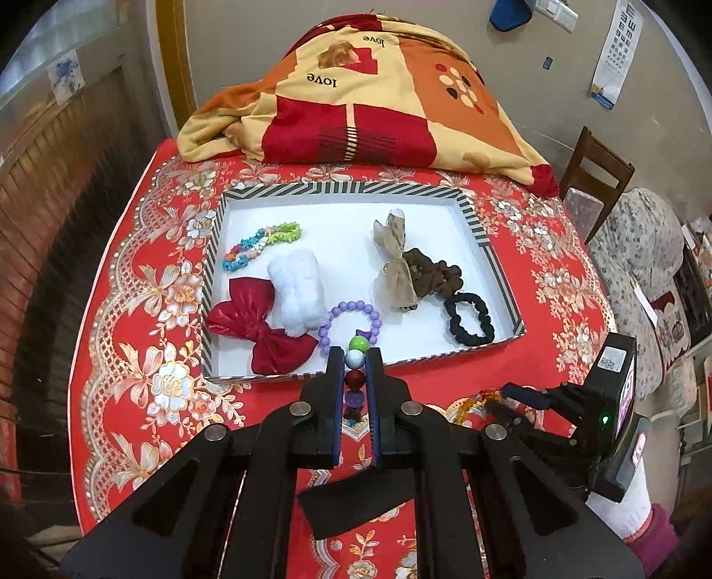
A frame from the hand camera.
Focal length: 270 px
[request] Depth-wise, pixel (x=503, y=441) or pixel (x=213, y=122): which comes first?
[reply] pixel (x=503, y=441)
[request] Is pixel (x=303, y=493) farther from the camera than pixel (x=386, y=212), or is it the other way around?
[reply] pixel (x=386, y=212)
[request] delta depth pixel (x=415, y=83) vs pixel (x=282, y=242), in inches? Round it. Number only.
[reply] 4
